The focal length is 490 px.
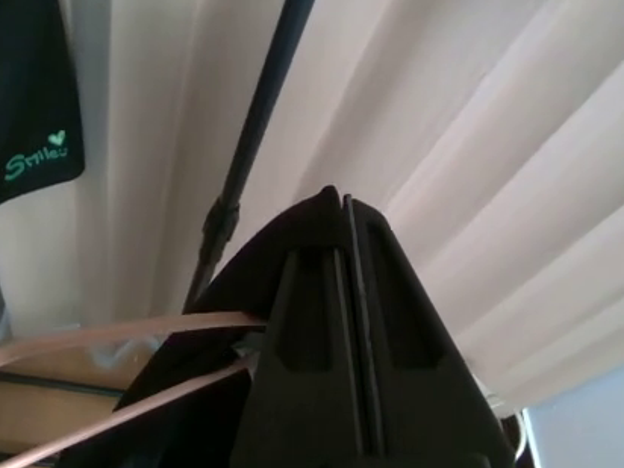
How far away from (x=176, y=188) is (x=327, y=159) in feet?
0.861

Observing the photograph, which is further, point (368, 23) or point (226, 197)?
point (368, 23)

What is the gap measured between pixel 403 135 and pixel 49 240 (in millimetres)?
662

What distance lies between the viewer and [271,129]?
26.23 inches

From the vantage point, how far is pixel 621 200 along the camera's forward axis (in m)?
0.763

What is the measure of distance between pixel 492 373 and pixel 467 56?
35.94 inches

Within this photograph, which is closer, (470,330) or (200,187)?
(200,187)

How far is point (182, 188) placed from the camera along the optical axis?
82.3cm

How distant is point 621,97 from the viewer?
626 millimetres

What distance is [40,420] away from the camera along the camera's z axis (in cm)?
109.6

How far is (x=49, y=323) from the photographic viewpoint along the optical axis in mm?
1144

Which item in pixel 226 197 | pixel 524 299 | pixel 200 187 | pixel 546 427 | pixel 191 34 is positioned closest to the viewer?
pixel 226 197

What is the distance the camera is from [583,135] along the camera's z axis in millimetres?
676

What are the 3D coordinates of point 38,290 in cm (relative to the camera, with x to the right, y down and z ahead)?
(-57.2, 11.8, 101.5)

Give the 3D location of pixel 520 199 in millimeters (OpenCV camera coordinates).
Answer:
(331, -55, 786)

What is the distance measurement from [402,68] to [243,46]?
0.205 metres

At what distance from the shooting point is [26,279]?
96.6 centimetres

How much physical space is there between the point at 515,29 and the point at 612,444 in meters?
1.066

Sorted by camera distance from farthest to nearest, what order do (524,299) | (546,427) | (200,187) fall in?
1. (546,427)
2. (524,299)
3. (200,187)

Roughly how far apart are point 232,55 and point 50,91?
8.80 inches

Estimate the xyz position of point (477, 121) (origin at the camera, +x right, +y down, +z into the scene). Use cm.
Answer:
(22.7, -15.3, 67.7)

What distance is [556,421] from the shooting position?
1.336 m

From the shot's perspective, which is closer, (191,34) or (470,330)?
(191,34)
